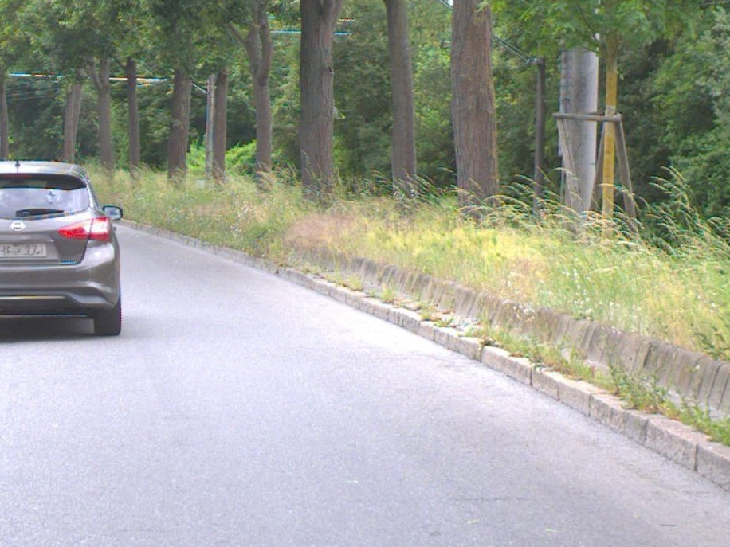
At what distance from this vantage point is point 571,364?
18212 millimetres

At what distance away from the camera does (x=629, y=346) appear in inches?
711

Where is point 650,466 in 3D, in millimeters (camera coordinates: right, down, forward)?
(1410, 947, 13629)

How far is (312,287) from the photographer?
32066mm

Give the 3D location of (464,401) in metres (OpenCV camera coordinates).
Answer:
(0.62, 0.80, 17.21)

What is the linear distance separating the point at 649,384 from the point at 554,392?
2.64 meters

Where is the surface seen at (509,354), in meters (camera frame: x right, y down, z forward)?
(1.06, 0.59, 20.27)

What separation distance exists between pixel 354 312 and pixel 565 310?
6680 mm

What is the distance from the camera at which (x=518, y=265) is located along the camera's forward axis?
2422 cm

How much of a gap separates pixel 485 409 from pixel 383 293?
11872 mm

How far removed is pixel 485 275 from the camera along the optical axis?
25.3 meters

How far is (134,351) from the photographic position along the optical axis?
21.5 meters

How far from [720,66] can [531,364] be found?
50.3 m

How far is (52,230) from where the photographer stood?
22237mm

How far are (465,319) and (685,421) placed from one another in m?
9.29

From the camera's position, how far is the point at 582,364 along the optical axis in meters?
17.7

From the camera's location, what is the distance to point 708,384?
15.6 meters
